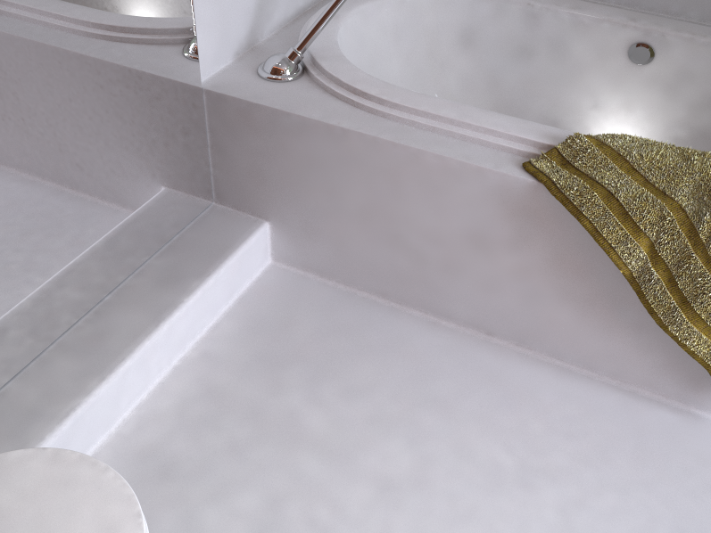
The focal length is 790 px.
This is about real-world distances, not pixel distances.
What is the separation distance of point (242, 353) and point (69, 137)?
609 millimetres

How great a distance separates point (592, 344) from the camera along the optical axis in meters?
1.73

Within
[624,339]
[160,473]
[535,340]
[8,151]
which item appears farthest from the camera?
[535,340]

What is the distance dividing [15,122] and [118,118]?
0.26 m

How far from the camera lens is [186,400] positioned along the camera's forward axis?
1.69 metres

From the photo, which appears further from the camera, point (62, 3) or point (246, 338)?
point (246, 338)

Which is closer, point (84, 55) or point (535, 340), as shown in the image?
point (84, 55)

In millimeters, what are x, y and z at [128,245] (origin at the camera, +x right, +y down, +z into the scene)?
(-498, -47, 1751)

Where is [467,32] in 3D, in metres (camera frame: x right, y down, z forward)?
(0.34, -0.70, 2.33)

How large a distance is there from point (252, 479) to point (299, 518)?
125mm

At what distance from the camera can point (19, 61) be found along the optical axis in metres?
1.31

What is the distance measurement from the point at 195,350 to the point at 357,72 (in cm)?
74

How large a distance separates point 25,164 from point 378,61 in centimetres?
115

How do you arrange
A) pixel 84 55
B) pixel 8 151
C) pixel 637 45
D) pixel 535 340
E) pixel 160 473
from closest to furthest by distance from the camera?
pixel 8 151 < pixel 84 55 < pixel 160 473 < pixel 535 340 < pixel 637 45

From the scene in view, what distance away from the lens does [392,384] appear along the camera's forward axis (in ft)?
5.71

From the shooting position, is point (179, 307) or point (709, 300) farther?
point (179, 307)

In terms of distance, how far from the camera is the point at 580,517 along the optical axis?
4.92 ft

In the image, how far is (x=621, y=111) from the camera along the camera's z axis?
227 centimetres

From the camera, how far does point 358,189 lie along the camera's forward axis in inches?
70.1

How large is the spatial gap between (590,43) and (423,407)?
119 cm

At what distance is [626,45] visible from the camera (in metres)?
2.17

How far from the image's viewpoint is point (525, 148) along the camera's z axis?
5.34 feet

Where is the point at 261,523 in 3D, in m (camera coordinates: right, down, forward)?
(-0.17, 0.47, 1.47)
